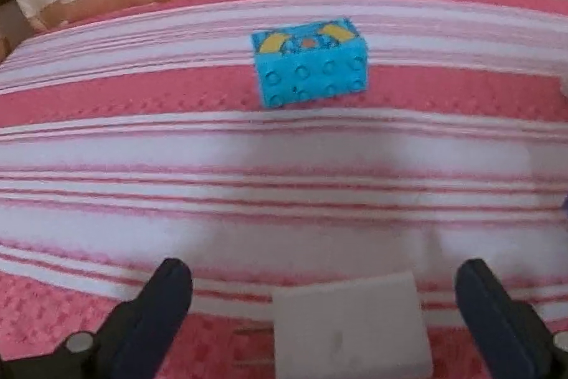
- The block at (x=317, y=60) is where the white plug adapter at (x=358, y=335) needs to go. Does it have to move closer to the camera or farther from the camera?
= farther
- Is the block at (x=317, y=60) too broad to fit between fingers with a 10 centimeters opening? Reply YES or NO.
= NO
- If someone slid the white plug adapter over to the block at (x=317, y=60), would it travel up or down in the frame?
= up
